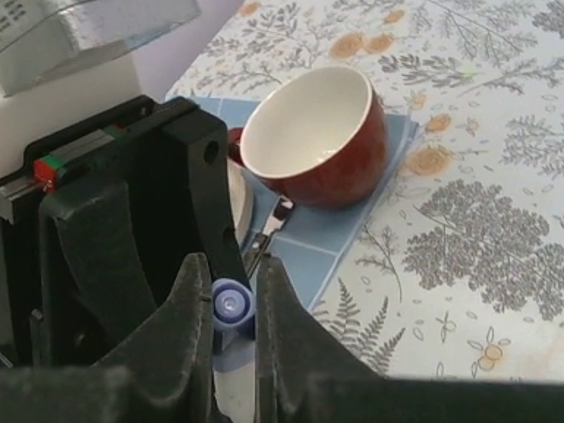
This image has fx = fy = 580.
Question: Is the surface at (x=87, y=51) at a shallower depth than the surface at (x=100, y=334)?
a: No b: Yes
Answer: b

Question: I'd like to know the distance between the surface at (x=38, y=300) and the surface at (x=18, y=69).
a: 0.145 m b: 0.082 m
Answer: b

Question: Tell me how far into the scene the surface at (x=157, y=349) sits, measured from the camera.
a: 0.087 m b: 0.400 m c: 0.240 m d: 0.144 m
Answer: a

